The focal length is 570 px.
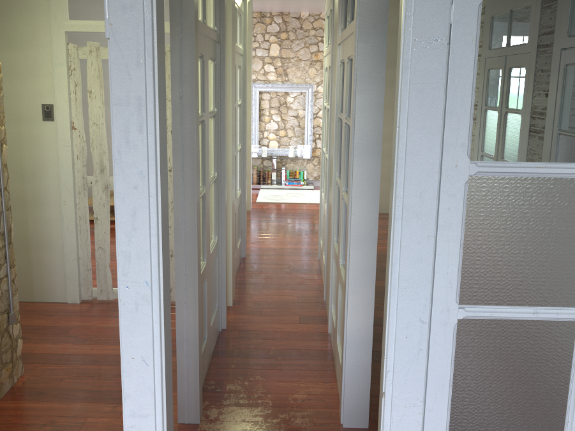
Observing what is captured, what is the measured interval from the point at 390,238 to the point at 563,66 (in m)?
0.67

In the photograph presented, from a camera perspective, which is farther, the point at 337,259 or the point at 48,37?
the point at 48,37

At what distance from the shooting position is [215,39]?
3.54 meters

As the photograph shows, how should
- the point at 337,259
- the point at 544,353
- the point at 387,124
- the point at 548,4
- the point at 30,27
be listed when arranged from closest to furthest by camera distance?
the point at 548,4 < the point at 544,353 < the point at 337,259 < the point at 30,27 < the point at 387,124

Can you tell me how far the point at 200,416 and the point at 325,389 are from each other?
783 millimetres

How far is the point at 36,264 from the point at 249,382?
223 centimetres

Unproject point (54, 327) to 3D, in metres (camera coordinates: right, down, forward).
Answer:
(-1.74, 0.84, 4.25)

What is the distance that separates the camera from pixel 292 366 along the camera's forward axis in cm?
375

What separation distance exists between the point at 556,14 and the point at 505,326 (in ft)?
2.94

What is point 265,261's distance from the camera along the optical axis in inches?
232

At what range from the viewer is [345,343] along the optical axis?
3035mm

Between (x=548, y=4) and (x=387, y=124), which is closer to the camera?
(x=548, y=4)

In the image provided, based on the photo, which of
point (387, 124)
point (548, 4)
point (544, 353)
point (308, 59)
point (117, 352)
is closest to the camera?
point (548, 4)

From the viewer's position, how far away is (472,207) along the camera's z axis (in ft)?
5.33

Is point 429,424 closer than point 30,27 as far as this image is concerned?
Yes

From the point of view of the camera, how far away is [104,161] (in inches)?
176

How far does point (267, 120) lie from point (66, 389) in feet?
23.2

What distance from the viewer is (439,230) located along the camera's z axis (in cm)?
163

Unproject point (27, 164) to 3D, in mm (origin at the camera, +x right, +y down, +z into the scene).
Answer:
(-2067, -408, 4457)

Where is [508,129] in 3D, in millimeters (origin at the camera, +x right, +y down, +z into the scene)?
(618, -241, 1572)

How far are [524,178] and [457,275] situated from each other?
34 centimetres

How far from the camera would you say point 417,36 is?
4.89 feet

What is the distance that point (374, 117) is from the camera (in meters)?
2.73
